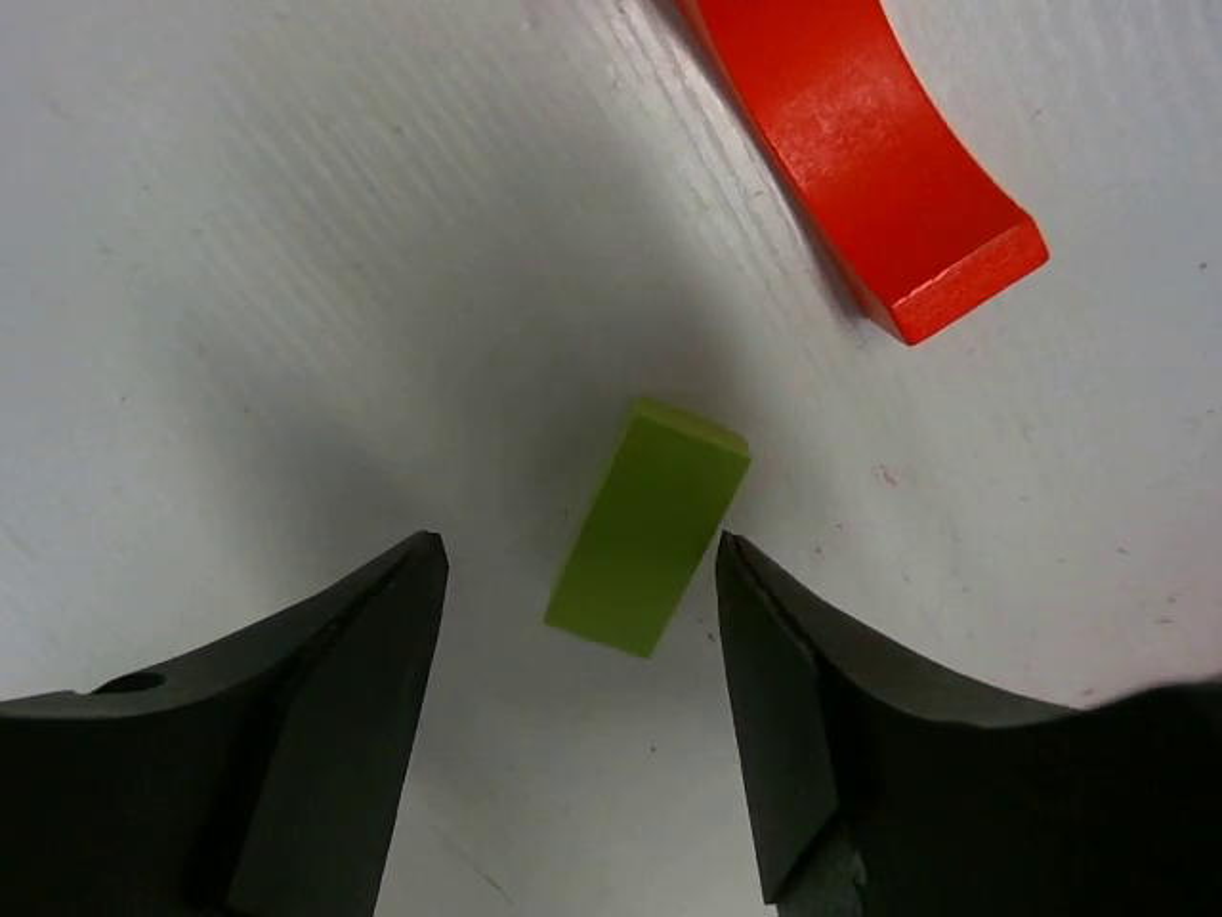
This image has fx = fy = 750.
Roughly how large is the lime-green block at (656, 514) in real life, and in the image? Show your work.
Actual span: about 5.1 cm
Edges: (602, 642), (698, 418)
Apparent span = sqrt((698 - 602)^2 + (642 - 418)^2) = 244 px
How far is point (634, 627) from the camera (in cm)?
15.5
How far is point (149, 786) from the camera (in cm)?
5.5
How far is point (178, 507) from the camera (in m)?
0.16
